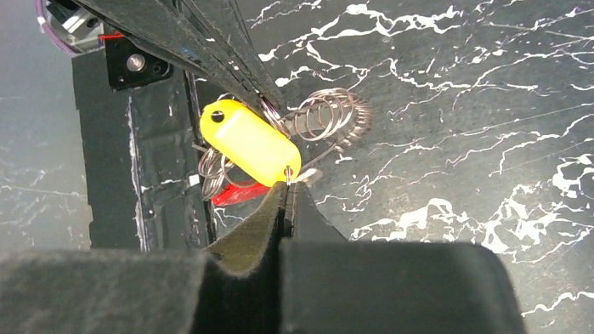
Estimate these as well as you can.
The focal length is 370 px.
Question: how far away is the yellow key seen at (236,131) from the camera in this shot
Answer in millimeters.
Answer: 152 millimeters

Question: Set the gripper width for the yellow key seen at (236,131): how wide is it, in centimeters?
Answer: 2.1 centimeters

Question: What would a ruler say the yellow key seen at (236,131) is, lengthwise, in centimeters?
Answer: 4.8 centimeters

